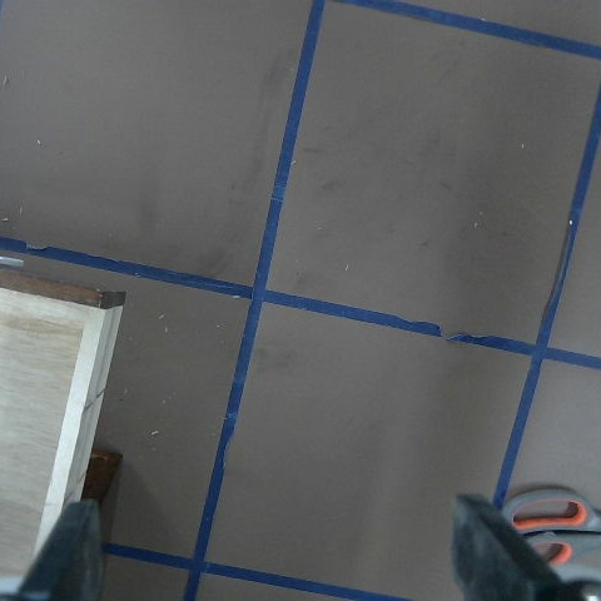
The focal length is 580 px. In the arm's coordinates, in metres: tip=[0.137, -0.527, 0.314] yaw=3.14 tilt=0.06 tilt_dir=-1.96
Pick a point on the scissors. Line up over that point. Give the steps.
Scissors: pixel (560, 525)
Going straight down, the gripper lands at: (237, 354)
Offset right in the picture: about 0.271 m
Offset up in the picture: about -0.155 m
Picture right, in the arm's axes = (cos(yaw), sin(yaw)) = (cos(3.14), sin(3.14)) = (-1.000, 0.002)
Picture up, in the arm's axes = (-sin(yaw), cos(yaw)) = (-0.002, -1.000)
Move = offset right * picture right + offset up * picture up = 0.271 * (-1.000, 0.002) + (-0.155) * (-0.002, -1.000) = (-0.271, 0.156) m
Target = tip + move = (0.137, -0.527) + (-0.271, 0.156) = (-0.134, -0.371) m
Length of the move = sqrt((-0.271)^2 + 0.156^2) = 0.313 m
Lined up already (within 0.02 m)? 0.313 >= 0.02, so no
